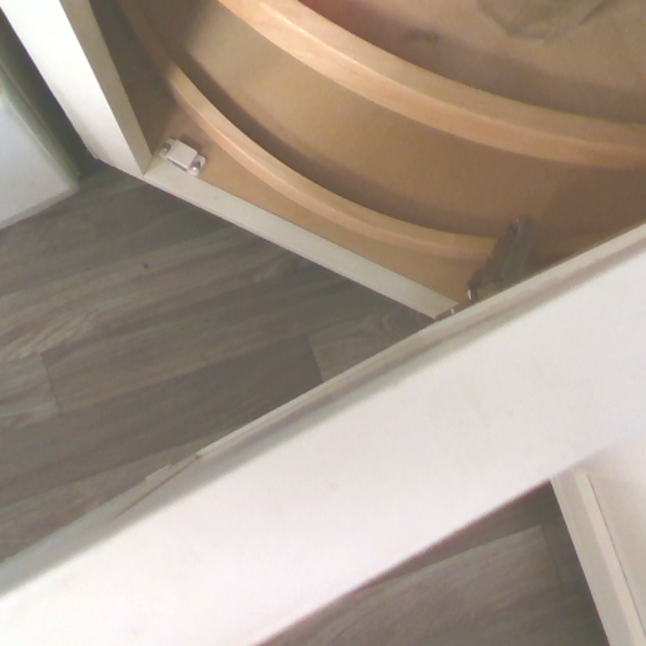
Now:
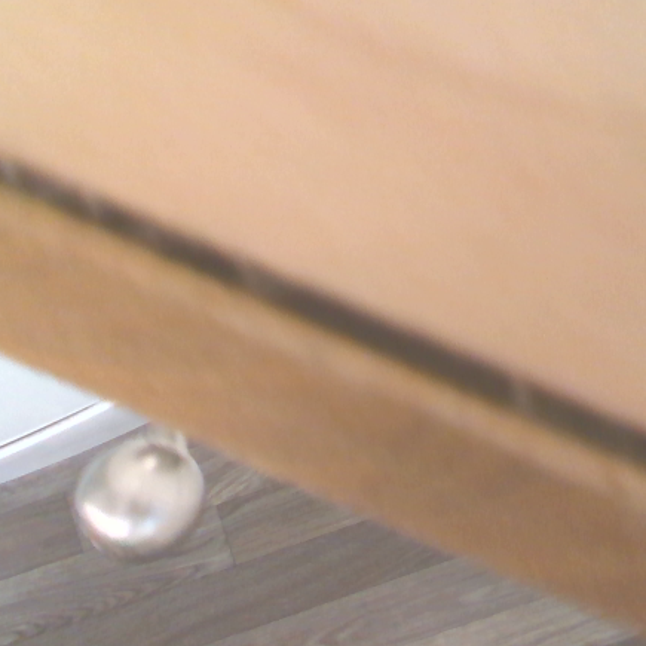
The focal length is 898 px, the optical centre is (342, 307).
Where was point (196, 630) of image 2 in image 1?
[16, 482]
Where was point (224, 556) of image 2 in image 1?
[49, 405]
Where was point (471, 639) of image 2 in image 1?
hidden
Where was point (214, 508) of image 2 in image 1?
[38, 356]
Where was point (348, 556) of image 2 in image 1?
[182, 404]
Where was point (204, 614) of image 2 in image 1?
[25, 465]
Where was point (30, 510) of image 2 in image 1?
out of view
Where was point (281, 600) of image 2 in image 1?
[110, 450]
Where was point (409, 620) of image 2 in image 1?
hidden
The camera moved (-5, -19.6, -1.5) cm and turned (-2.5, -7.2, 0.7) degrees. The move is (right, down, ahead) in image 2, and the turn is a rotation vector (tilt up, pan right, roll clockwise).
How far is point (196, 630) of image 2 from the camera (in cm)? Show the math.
In image 1: (16, 482)
Lens distortion: small
Without the rotation = (16, 482) rotated by (2.5, 7.2, -0.7) degrees = (142, 439)
Parallax in y = 439 - 630 = -191 px
Pixels from centre = 439 - 307 = 132 px
Depth = (focal length · move down - pixels from centre · move ahead) / parallax = (898 · (-19.6) - 132 · (-1.5)) / (-191) = (-17600.8 - (-198)) / (-191) = -17402.8 / (-191) = 91.1 cm
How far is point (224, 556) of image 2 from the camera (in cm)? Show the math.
In image 1: (49, 405)
Lens distortion: small
Without the rotation = (49, 405) rotated by (2.5, 7.2, -0.7) degrees = (171, 366)
Parallax in y = 366 - 556 = -190 px
Pixels from centre = 366 - 307 = 59 px
Depth = (focal length · move down - pixels from centre · move ahead) / parallax = (898 · (-19.6) - 59 · (-1.5)) / (-190) = (-17600.8 - (-88.5)) / (-190) = -17512.3 / (-190) = 92.2 cm
